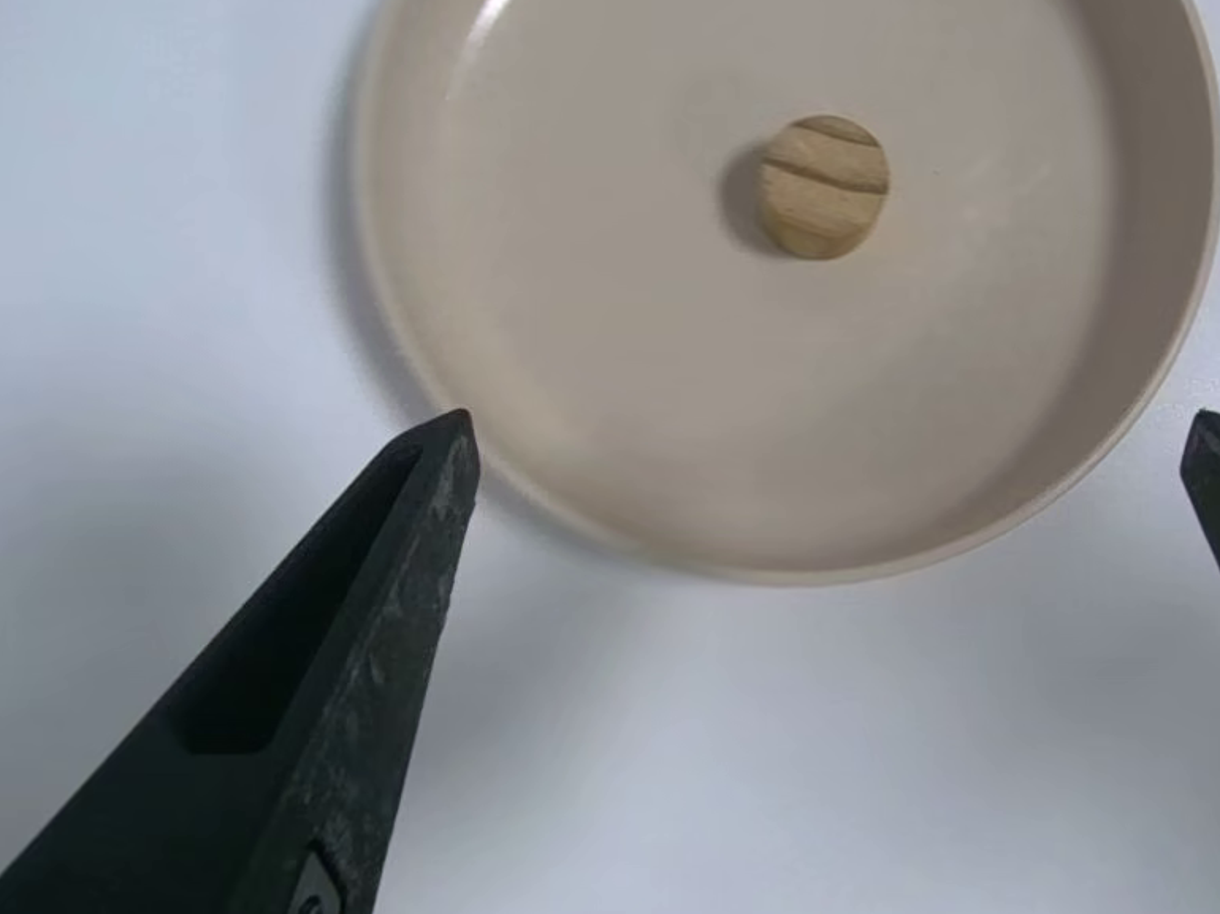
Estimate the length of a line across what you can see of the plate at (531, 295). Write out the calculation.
True size ≈ 21.0 cm
Edges: (357, 240), (1214, 240)
Size in the image = 1214 − 357 = 857 px
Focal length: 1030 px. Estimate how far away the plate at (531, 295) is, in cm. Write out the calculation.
Distance from the camera = focal length × true size / size in the image = 1030 × 21.0 / 857 = 25.2 cm
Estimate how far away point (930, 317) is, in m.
0.275
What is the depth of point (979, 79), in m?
0.278
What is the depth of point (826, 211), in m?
0.258
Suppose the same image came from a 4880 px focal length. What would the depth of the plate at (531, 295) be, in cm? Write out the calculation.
Distance from the camera = focal length × true size / size in the image = 4880 × 21.0 / 857 = 119.6 cm
